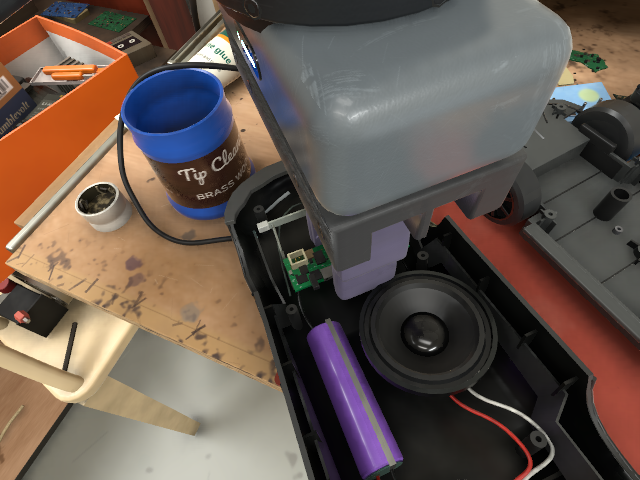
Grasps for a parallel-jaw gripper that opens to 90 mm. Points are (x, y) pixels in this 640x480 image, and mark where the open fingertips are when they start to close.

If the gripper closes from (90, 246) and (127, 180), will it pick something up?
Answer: No

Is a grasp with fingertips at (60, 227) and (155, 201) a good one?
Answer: No

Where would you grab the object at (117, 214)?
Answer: [[91, 254], [113, 175]]

